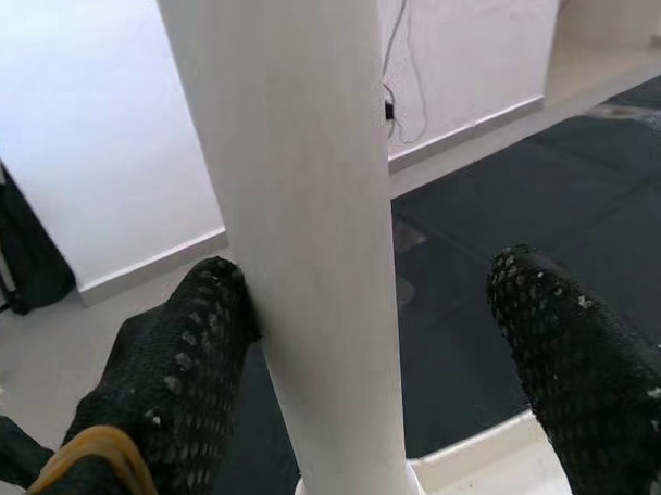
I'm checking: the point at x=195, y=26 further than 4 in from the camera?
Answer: No.
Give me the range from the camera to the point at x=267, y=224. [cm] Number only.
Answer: 7.8
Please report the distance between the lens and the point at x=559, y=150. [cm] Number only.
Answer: 48.9
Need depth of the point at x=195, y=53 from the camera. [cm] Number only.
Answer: 6.6
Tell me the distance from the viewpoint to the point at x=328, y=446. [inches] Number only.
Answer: 4.1
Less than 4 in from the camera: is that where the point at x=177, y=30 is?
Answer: Yes.
